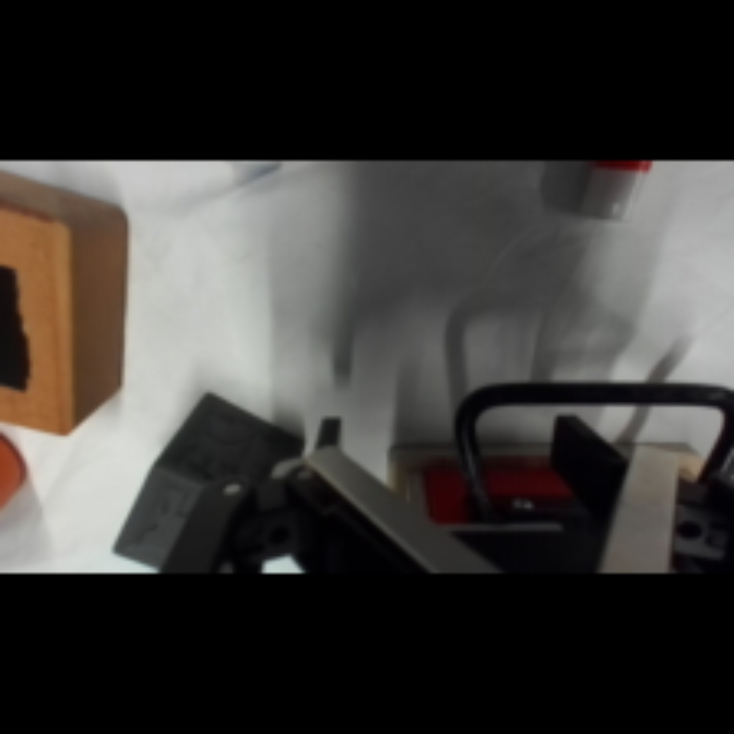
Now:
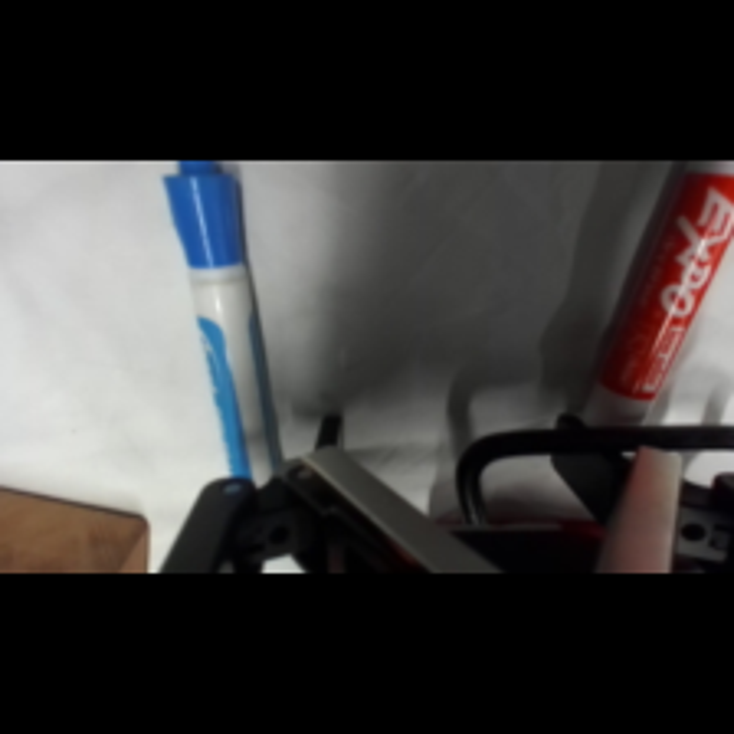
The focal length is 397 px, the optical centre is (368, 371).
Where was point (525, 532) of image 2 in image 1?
on the gripper
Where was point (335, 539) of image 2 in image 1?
on the gripper
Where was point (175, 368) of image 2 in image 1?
out of view
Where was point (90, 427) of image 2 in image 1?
out of view
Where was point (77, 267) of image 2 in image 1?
out of view
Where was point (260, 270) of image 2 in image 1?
out of view
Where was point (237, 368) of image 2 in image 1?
out of view
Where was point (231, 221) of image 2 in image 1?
out of view
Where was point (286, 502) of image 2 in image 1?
on the gripper
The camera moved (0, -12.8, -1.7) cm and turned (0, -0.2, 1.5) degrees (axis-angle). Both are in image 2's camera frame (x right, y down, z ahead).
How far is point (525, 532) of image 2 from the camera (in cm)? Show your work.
Match in image 1: it moves with the camera, so can't triangulate
Depth ≈ 8.4 cm
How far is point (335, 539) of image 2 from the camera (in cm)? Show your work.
Match in image 1: it moves with the camera, so can't triangulate
Depth ≈ 9.3 cm
